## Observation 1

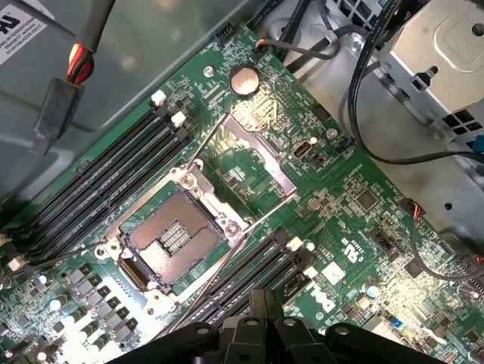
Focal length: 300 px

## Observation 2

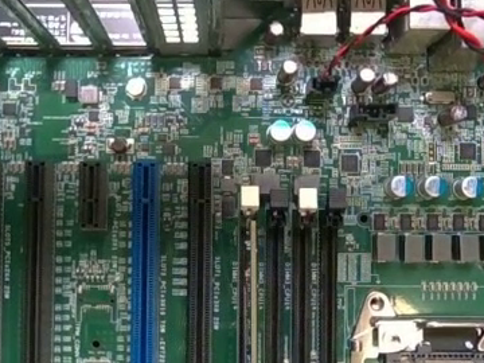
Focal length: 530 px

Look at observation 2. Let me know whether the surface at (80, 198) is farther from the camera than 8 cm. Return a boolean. true
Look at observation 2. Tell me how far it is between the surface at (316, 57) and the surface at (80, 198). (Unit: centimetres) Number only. 10.6
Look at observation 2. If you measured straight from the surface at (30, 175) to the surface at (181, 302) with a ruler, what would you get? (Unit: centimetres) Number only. 7.5
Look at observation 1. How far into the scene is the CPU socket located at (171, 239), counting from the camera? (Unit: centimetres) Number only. 21.4
